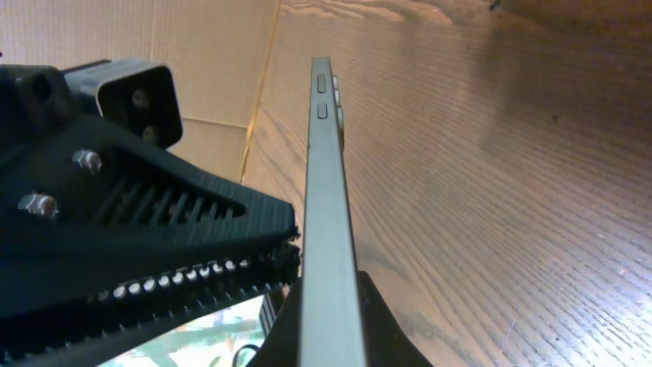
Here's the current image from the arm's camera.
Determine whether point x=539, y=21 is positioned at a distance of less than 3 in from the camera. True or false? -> false
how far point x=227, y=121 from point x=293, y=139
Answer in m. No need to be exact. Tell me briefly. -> The direct distance between point x=227, y=121 and point x=293, y=139 works out to 0.27 m.
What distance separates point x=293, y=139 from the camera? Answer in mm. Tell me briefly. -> Point x=293, y=139 is at a depth of 499 mm.
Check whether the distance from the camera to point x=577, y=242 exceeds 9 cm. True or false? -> true
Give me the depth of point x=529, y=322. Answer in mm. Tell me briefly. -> The camera is separated from point x=529, y=322 by 167 mm.
